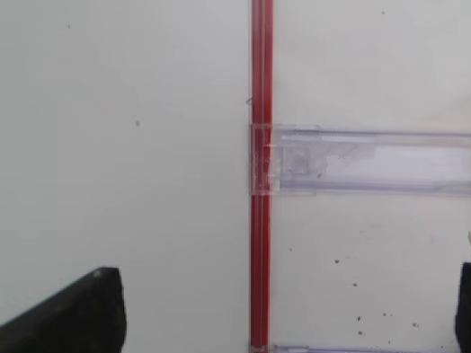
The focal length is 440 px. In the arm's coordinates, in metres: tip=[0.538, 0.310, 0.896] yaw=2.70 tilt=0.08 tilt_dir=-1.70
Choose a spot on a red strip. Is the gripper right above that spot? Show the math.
Red strip: at (262, 207)
Going straight down, the gripper lands at: (293, 177)
Gap right in the picture ≈ -0.019 m
Gap up in the picture ≈ -0.017 m
Picture right, in the arm's axes = (cos(yaw), sin(yaw)) = (cos(2.70), sin(2.70)) = (-0.904, 0.427)
Picture up, in the arm's axes = (-sin(yaw), cos(yaw)) = (-0.427, -0.904)
Move = gap right · picture right + gap up · picture up = -0.019 · (-0.904, 0.427) + (-0.017) · (-0.427, -0.904) = (0.024, 0.007) m
New position = tip + move = (0.538, 0.310) + (0.024, 0.007) = (0.562, 0.317) m
Length of the move = √(0.024² + 0.007²) = 0.025 m
Lined up (within 0.02 m)? 0.025 ≥ 0.02, so no
